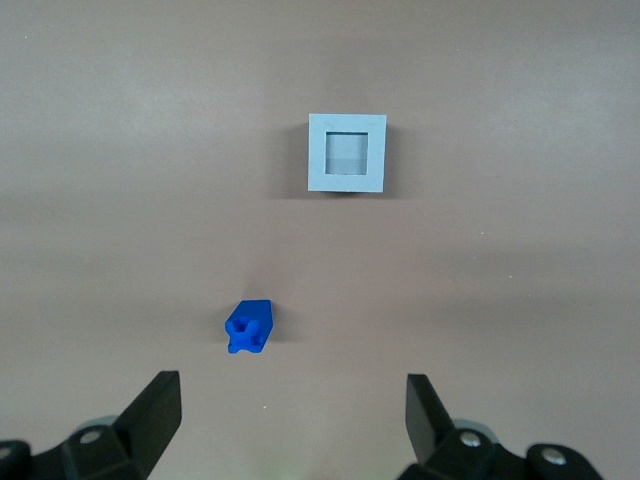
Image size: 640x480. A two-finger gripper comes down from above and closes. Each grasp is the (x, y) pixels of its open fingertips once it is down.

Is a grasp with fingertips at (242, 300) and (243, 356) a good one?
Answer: Yes

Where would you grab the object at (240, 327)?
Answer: [[247, 297], [251, 358]]

